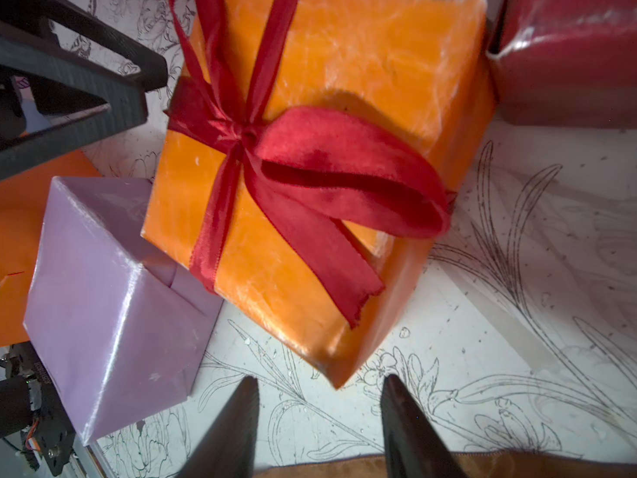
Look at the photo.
Shift the hand to face the tied red ribbon bow: how much over and up or down? No need to be exact.
0 centimetres to the right, then 6 centimetres up
Is the dark red box at pixel (616, 50) to the gripper's left or to its right?
right
In gripper-forward terms, how far away is the smooth lilac box at pixel (121, 314) from the tips? No need to be exact.
~7 centimetres
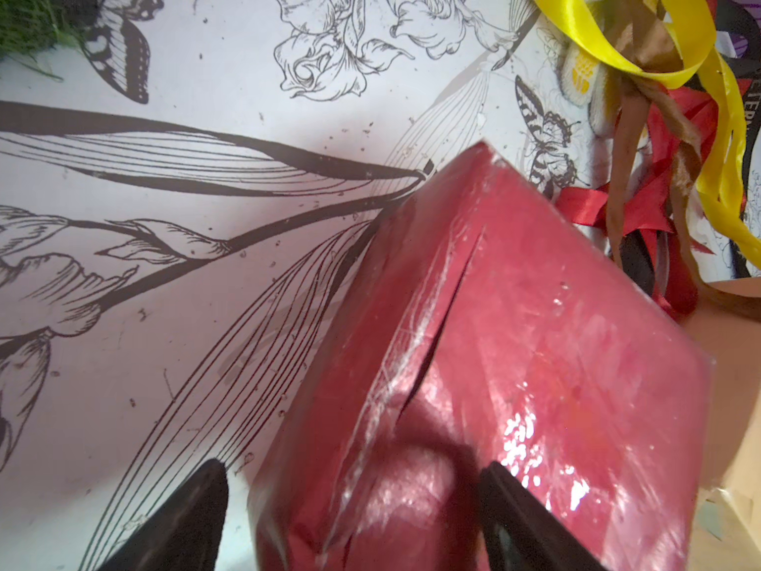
Shift the hand to face the yellow ribbon at pixel (691, 27): how much over and up or down? No need to be exact.
26 centimetres to the right, then 14 centimetres up
Is the dark red gift box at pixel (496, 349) to the gripper's left or to its right?
right
In gripper-forward terms, how far away is the yellow ribbon at pixel (691, 27) from the tips? No need to be exact.
~25 centimetres
